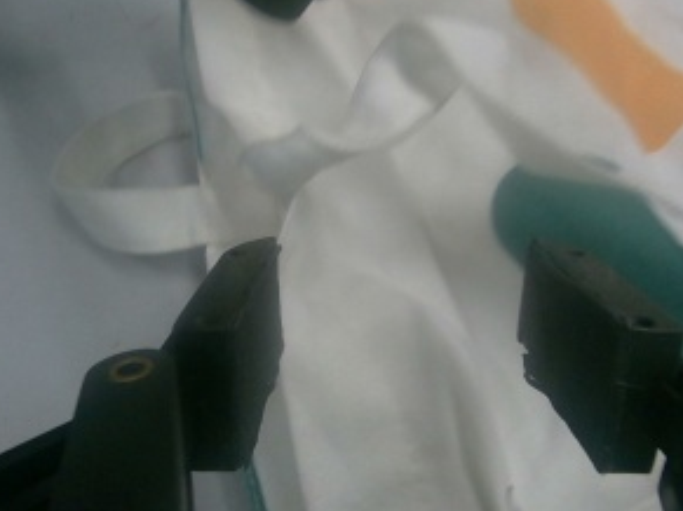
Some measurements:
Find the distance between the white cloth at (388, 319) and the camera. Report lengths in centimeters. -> Relative to the camera, the white cloth at (388, 319) sits at a depth of 16 cm.
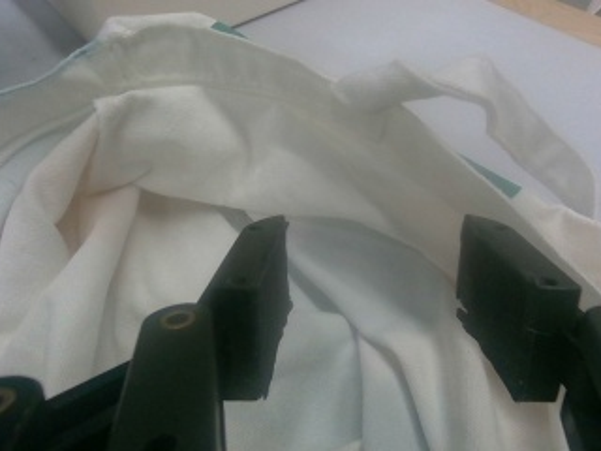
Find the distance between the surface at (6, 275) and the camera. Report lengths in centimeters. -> Relative to the camera, the surface at (6, 275) sits at a depth of 17 cm.
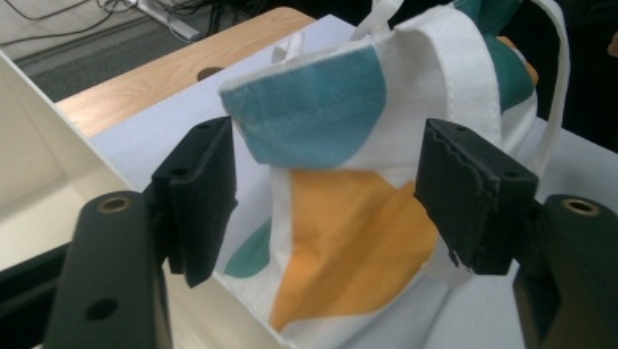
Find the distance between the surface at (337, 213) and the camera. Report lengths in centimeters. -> Relative to the camera, the surface at (337, 213) sits at a depth of 22 cm.
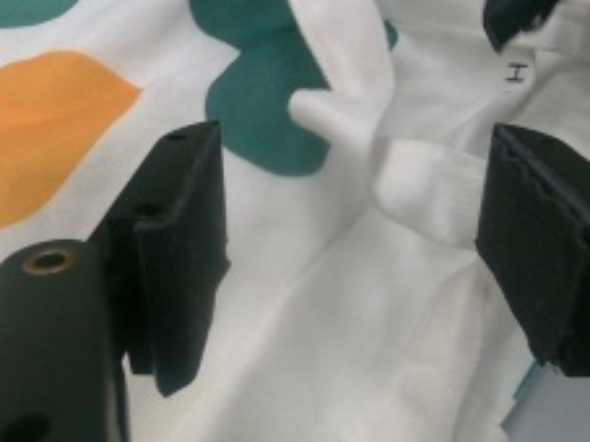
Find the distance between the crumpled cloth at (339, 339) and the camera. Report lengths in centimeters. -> Relative to the camera, the crumpled cloth at (339, 339) sits at a depth of 17 cm.
